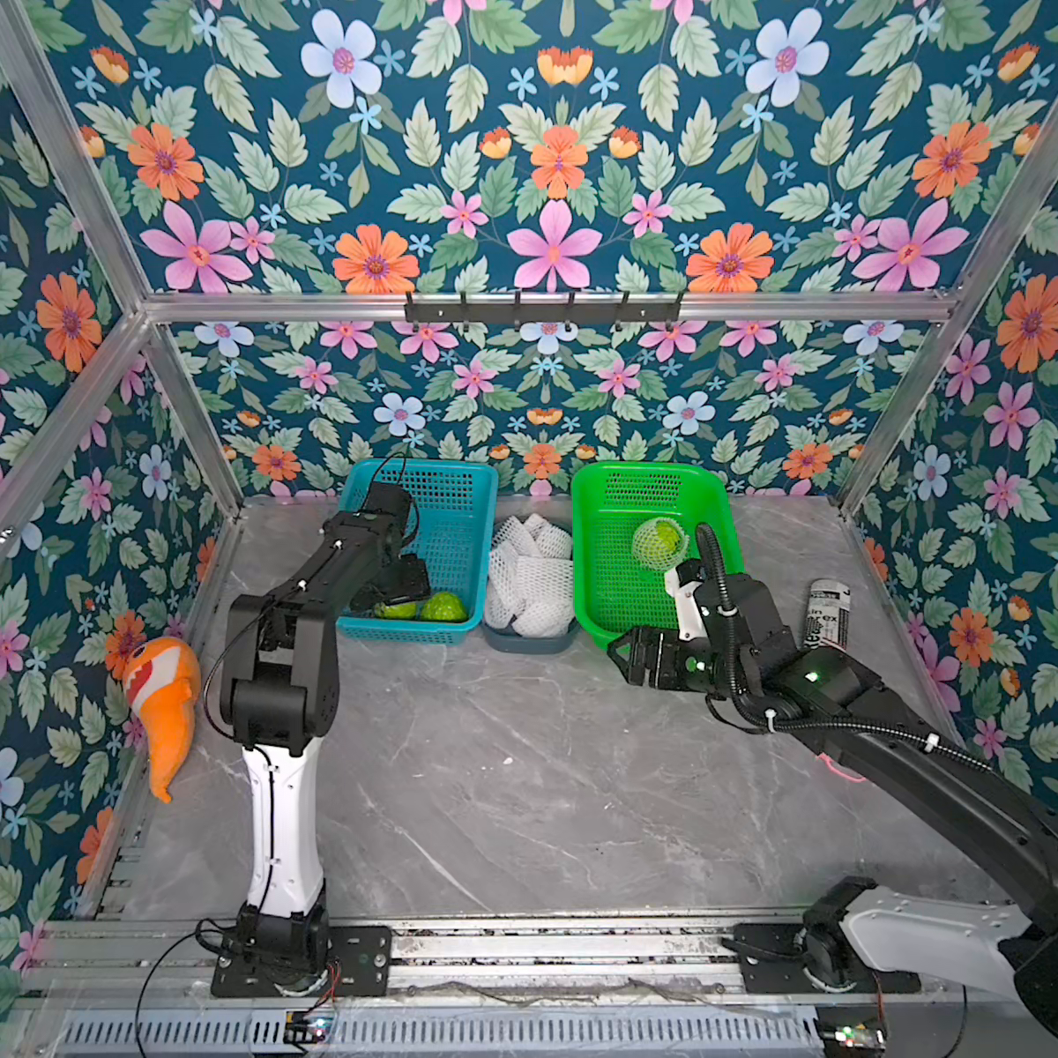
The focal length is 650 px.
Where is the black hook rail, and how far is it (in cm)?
(517, 311), 93.5 cm
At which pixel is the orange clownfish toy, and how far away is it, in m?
(164, 704), 0.884 m
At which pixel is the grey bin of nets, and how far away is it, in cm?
(499, 641), 101.1 cm
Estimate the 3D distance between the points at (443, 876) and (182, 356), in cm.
87.0
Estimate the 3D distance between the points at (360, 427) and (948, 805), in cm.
97.4
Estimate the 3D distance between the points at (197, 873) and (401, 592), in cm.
44.2
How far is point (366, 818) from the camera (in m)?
0.86
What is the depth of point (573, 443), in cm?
116.3
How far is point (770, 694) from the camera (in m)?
0.56
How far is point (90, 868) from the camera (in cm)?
86.4
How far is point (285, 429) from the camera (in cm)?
114.0
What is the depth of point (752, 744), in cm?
93.0
